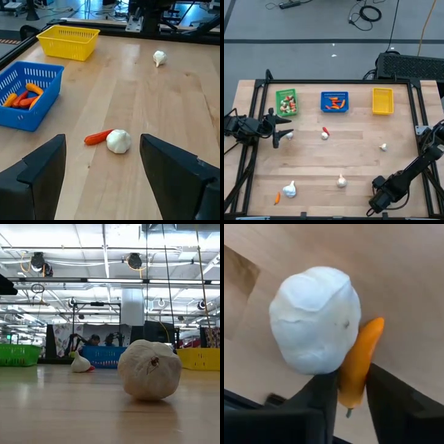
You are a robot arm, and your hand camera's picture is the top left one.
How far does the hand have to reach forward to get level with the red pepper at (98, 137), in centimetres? Approximately 18.7 centimetres
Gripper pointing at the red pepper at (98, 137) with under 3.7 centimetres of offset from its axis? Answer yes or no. No
